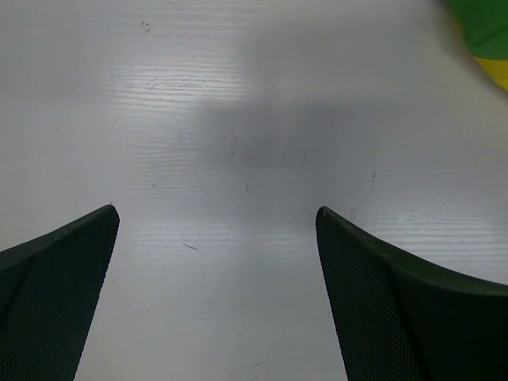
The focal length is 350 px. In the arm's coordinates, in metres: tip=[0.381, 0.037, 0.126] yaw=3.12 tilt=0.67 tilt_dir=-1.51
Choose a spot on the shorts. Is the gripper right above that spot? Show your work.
Shorts: at (480, 11)
Where the gripper would land: (232, 161)
Gap right in the image ≈ 0.143 m
Gap up in the image ≈ 0.096 m
Image right, in the arm's axes = (cos(yaw), sin(yaw)) = (cos(3.12), sin(3.12)) = (-1.000, 0.022)
Image up, in the arm's axes = (-sin(yaw), cos(yaw)) = (-0.022, -1.000)
Move = gap right × image right + gap up × image up = 0.143 × (-1.000, 0.022) + 0.096 × (-0.022, -1.000) = (-0.145, -0.093) m
Goal = tip + move = (0.381, 0.037) + (-0.145, -0.093) = (0.236, -0.056) m
Distance to move = √((-0.145)² + (-0.093)²) = 0.172 m
Lined up (within 0.02 m)? 0.172 ≥ 0.02, so no
